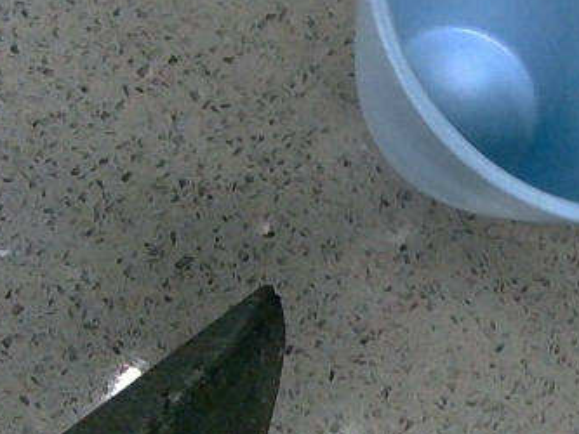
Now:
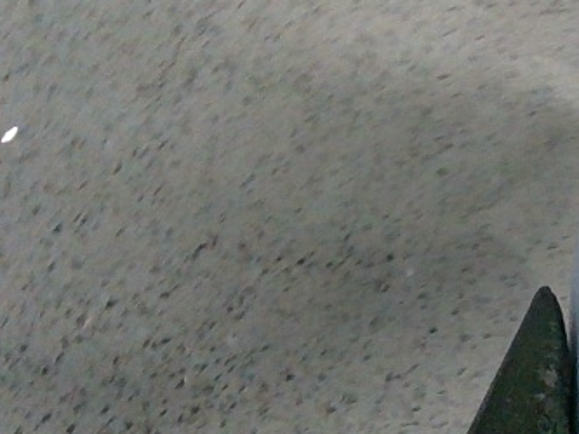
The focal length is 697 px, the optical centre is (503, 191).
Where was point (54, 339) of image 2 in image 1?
[115, 82]
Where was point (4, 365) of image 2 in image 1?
[64, 99]
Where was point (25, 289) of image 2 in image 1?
[89, 26]
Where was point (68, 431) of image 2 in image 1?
[123, 175]
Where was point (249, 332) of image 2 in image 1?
[310, 110]
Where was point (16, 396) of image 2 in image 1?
[74, 131]
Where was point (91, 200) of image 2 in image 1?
out of view
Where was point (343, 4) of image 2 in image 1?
out of view
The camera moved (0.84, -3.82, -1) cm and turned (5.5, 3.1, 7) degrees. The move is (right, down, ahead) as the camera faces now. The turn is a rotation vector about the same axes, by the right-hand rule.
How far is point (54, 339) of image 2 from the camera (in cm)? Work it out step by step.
Match in image 1: (115, 82)
Lens distortion: small
Corrected for the turn = (115, 82) rotated by (-5.5, -3.1, -7) degrees = (60, 199)
Shift in y = 199 − 339 = -140 px
Pixels from centre = 199 − 191 = 8 px
Depth = (focal length × move down − pixels from centre × move ahead) ÷ shift = (697 × (-3.82) − 8 × (-1)) ÷ (-140) = (-2662.54 − (-8)) ÷ (-140) = -2654.54 ÷ (-140) = 19.0 cm
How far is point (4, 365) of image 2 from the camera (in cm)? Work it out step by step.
Match in image 1: (64, 99)
Lens distortion: too large to triangulate
Depth by eye ≈ 17.9 cm
